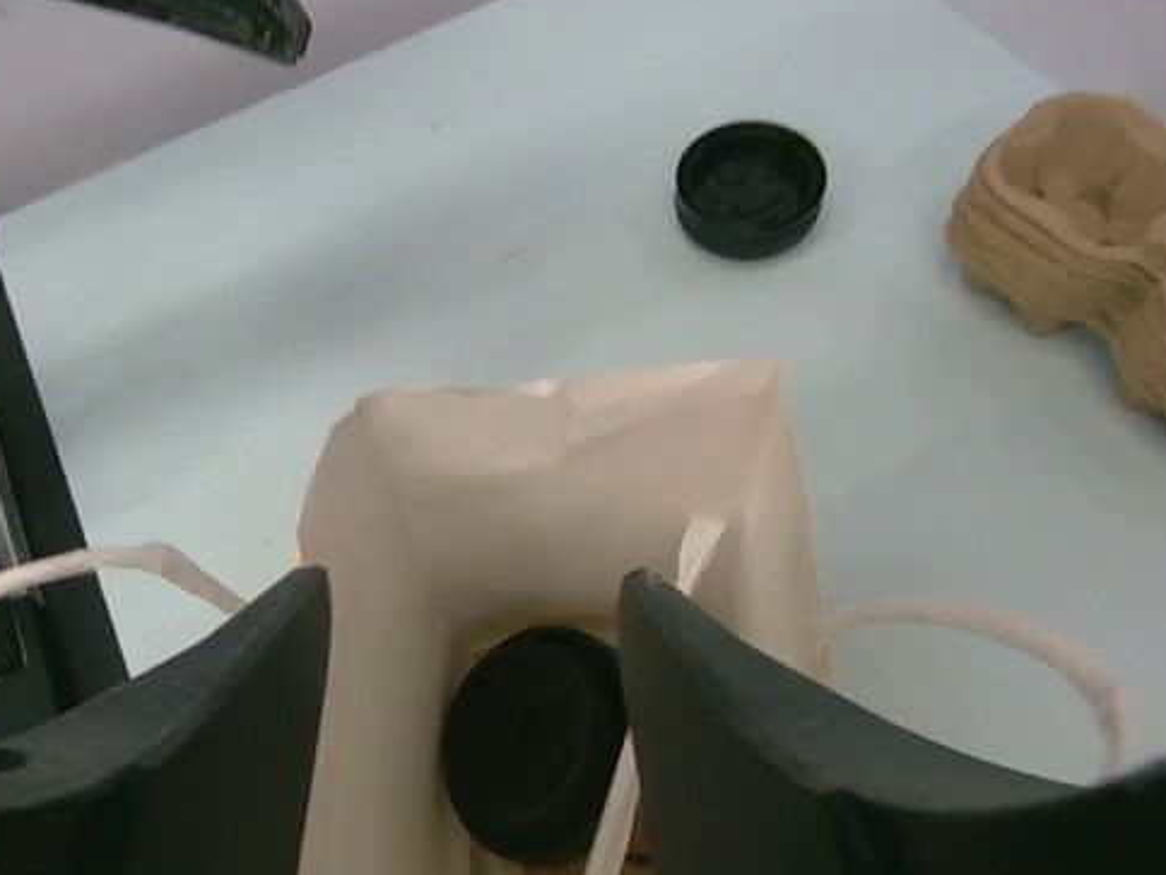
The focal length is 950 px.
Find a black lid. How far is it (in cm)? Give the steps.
Location: (750, 184)
Opposite edges: (678, 190), (822, 190)
Apparent size = 822 - 678 = 144 px
Actual size ~ 8.7 cm
Depth = focal length * actual size / apparent size = 950 * 8.7 / 144 = 57.4 cm
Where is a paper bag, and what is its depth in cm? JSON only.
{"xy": [473, 517], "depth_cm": 30.0}
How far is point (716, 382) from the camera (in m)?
0.24
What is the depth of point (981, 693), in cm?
44.9
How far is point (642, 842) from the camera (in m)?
0.40
